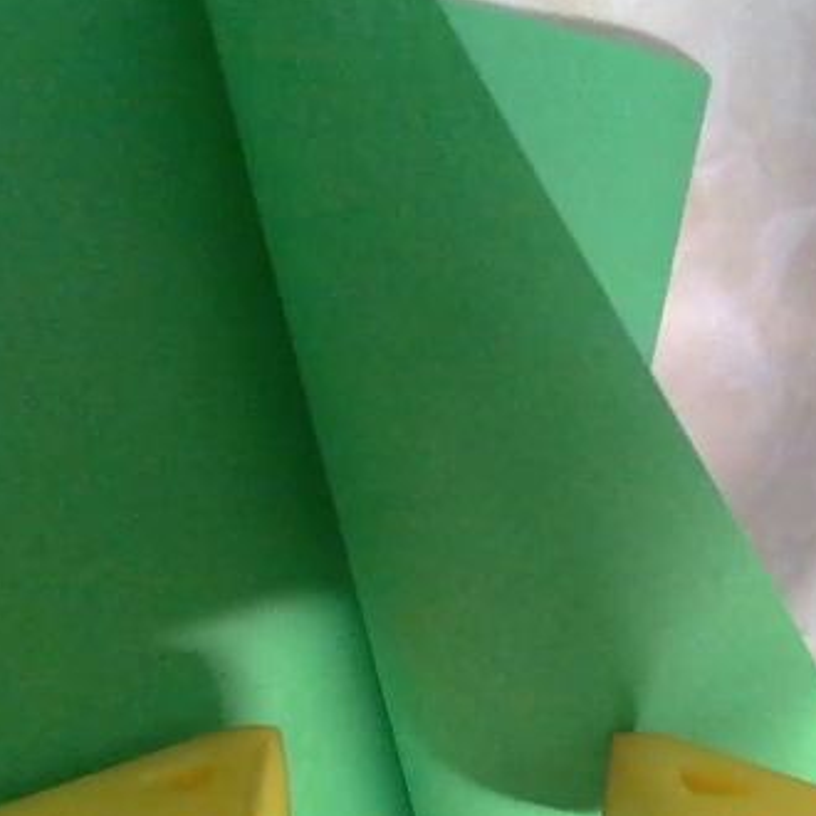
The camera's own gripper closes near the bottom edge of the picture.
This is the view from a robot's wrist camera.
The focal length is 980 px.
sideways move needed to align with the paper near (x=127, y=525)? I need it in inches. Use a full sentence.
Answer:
Lining my fingers up with the paper near (x=127, y=525) takes a sideways move of 1.0 inches to the left.
